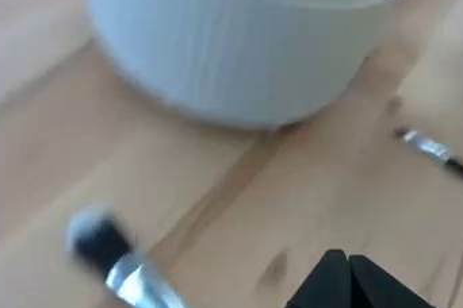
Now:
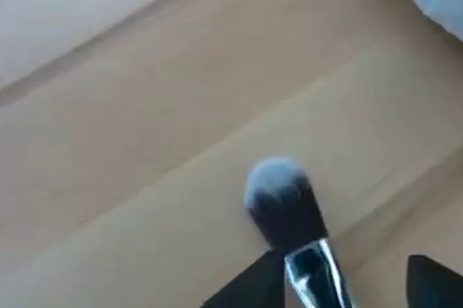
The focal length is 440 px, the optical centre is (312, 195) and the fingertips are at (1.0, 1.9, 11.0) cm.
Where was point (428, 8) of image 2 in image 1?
[165, 100]
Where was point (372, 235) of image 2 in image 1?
[173, 246]
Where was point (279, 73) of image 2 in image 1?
[74, 160]
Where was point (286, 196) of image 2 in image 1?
[96, 234]
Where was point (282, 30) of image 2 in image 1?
[69, 132]
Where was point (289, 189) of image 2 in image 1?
[97, 230]
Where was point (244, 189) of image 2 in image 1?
[68, 237]
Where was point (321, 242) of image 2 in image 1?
[132, 259]
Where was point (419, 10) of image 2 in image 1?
[161, 104]
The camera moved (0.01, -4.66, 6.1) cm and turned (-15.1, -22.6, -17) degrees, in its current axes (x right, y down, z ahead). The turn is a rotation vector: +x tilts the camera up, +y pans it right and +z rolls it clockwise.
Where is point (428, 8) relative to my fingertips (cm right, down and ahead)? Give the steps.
Same point in image 1: (165, 100)
Lens distortion: small
Without the rotation = (165, 100) rotated by (15.1, 22.6, 17) degrees = (391, -41)
Disparity in y = -41 − 8 = -49 px
Pixels from centre = -41 − 195 = -236 px
Depth = (focal length × move down − pixels from centre × move ahead) ÷ disparity = (440 × (-4.66) − (-236) × 6.1) ÷ (-49) = (-2050.4 − (-1439.6)) ÷ (-49) = -610.8 ÷ (-49) = 12.5 cm
Right of the camera = (x − centre x) × depth ÷ focal length = (428 − 312) × 12.5 ÷ 440 = 3.3 cm
Down from the camera = (y − centre y) × depth ÷ focal length = (8 − 195) × 12.5 ÷ 440 = -5.3 cm
From the fingertips = (right, down, depth) − fingertips = (3.3, -5.3, 12.5) − (1.0, 1.9, 11.0) = (2.3, -7.2, 1.5) cm
Is that point where the fingertips would close? no
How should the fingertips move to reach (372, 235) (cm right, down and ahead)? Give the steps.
Same point in image 1: (173, 246)
Lens distortion: small
Without the rotation = (173, 246) rotated by (15.1, 22.6, 17) degrees = (358, 114)
Disparity in y = 114 − 235 = -121 px
Pixels from centre = 114 − 195 = -81 px
Depth = (focal length × move down − pixels from centre × move ahead) ÷ disparity = (440 × (-4.66) − (-81) × 6.1) ÷ (-121) = (-2050.4 − (-494.1)) ÷ (-121) = -1556.3 ÷ (-121) = 12.9 cm
Right of the camera = (x − centre x) × depth ÷ focal length = (372 − 312) × 12.9 ÷ 440 = 1.8 cm
Down from the camera = (y − centre y) × depth ÷ focal length = (235 − 195) × 12.9 ÷ 440 = 1.2 cm
From the fingertips = (right, down, depth) − fingertips = (1.8, 1.2, 12.9) − (1.0, 1.9, 11.0) = (0.8, -0.7, 1.9) cm
Is that point where the fingertips would close? no
